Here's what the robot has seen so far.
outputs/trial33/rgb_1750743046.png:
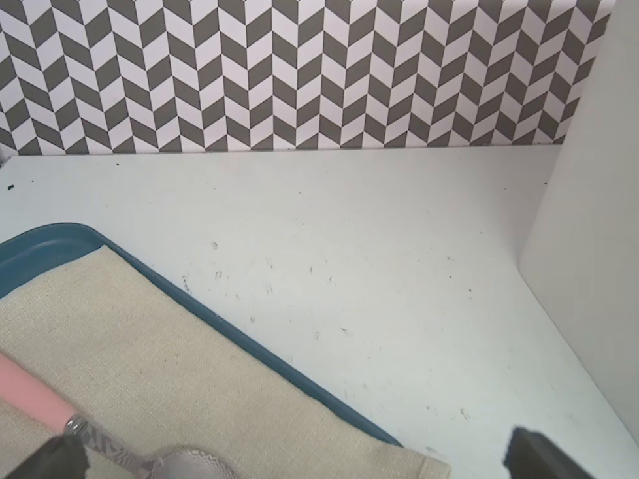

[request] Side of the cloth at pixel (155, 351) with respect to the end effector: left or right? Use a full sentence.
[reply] Horizontally, the cloth at pixel (155, 351) is offset from the gripper to the left.
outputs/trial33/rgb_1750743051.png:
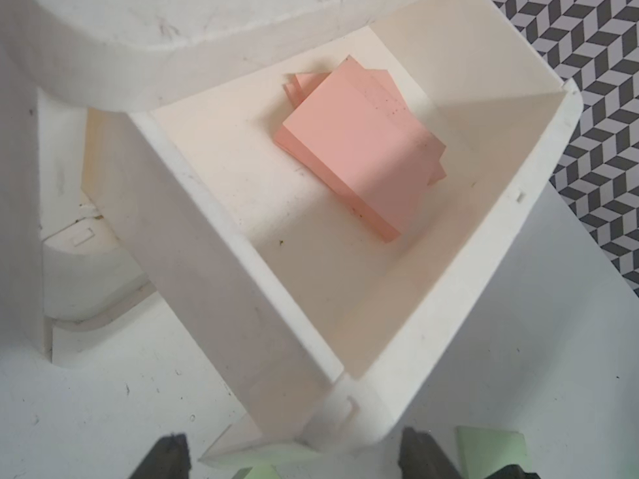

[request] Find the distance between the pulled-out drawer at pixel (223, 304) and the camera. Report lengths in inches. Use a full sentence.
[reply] The pulled-out drawer at pixel (223, 304) lies at roughly 4.9 inches from the camera.
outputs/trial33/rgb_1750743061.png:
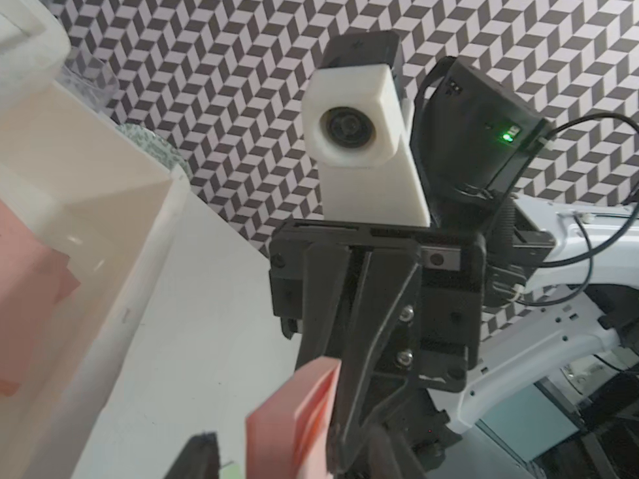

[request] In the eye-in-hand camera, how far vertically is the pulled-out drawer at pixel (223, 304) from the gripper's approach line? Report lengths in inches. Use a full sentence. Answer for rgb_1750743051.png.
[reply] In the wrist view, the vertical jog that puts the tool tip in line with the pulled-out drawer at pixel (223, 304) is 0.3 inches up.
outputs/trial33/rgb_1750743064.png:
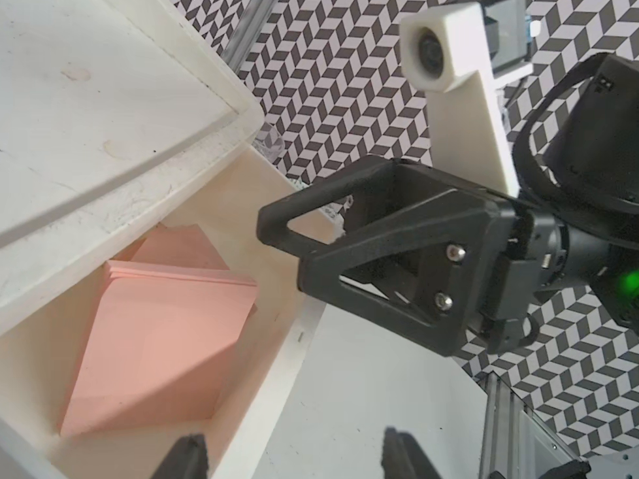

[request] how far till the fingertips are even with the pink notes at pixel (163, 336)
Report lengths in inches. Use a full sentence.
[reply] The gripper's remaining advance to be level with the pink notes at pixel (163, 336) is 4.7 inches.
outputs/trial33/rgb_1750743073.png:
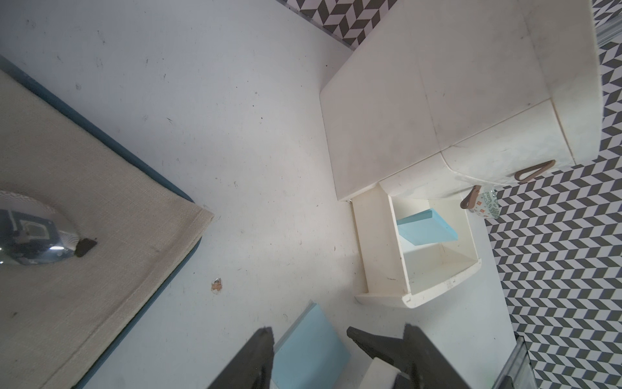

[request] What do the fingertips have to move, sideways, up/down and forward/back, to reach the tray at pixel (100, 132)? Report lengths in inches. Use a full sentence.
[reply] Seen from the gripper's frame, the fingertips reach the tray at pixel (100, 132) by moving 7.1 inches to the left, 2.4 inches up and 4.6 inches forward.
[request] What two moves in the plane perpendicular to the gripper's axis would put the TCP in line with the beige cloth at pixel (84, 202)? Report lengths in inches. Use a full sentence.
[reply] In the plane normal to the approach direction, the tool must move to align with the beige cloth at pixel (84, 202) by 7.0 inches to the left and 0.9 inches up.
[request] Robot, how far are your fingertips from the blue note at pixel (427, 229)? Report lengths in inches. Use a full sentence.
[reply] Right now, the blue note at pixel (427, 229) is 11.4 inches from the gripper tips.
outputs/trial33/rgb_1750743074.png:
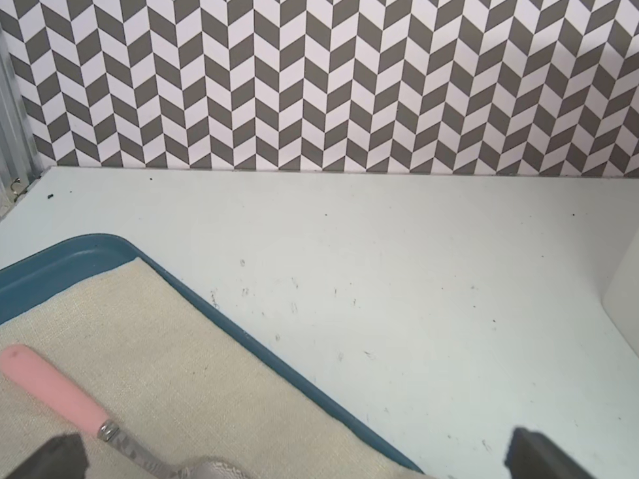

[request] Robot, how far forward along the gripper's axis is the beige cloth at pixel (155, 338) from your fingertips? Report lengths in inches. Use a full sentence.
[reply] The beige cloth at pixel (155, 338) lies ahead of the gripper tips, along the gripper axis, by 5.7 inches.
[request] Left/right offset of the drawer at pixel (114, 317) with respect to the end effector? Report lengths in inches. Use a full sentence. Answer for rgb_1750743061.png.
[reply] I need to move sideways to line up with the drawer at pixel (114, 317), and the move is 2.8 inches to the left.
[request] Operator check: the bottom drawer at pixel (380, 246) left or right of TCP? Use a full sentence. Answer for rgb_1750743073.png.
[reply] To bring the tool in line with the bottom drawer at pixel (380, 246), nudge it right.
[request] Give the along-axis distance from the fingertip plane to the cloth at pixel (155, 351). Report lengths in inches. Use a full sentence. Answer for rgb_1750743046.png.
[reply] Moving straight along its axis, the tool tip reaches the level of the cloth at pixel (155, 351) after 4.8 inches.
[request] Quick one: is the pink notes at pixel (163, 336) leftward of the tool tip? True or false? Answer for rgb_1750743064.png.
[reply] true
